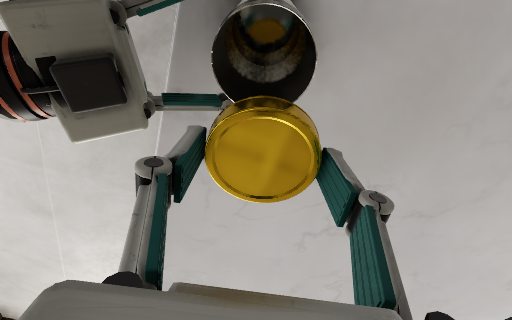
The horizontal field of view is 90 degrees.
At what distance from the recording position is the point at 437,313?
2.37 inches

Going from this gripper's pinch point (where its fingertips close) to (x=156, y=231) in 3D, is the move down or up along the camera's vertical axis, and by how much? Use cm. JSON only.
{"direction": "down", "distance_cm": 2.2}

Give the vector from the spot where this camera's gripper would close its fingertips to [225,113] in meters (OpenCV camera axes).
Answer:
(-0.024, -0.031, -0.008)

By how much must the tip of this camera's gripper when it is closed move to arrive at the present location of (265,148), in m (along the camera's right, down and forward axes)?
(0.001, -0.009, -0.003)

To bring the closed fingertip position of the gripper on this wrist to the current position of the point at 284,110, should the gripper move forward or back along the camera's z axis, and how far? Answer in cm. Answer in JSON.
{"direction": "back", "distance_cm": 1.9}

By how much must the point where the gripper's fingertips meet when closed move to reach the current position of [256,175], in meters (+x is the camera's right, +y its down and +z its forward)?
(-0.004, 0.010, 0.011)

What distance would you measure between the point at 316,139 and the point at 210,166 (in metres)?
0.075

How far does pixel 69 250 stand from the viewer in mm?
2214

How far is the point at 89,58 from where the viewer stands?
6.44 inches

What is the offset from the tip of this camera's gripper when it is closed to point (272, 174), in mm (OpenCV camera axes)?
(7, 9, 10)

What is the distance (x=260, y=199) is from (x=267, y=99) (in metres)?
0.077

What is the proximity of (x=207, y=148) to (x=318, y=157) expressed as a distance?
0.243ft

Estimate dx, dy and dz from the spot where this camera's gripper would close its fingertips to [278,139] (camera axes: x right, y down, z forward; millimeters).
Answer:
(10, -15, -8)

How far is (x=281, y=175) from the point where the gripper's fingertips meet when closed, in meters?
0.019

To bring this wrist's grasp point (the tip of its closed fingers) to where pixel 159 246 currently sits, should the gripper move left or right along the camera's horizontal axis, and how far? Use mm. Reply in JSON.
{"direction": "left", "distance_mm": 35}

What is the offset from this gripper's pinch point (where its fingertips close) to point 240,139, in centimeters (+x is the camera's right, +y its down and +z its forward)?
(-1.5, -1.5, -0.6)

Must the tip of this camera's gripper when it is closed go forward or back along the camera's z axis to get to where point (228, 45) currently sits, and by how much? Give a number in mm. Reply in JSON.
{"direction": "forward", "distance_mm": 87}

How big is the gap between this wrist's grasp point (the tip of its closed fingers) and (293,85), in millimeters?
92

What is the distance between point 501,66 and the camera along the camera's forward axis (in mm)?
301

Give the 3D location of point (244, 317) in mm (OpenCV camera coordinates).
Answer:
(-2, 29, 47)
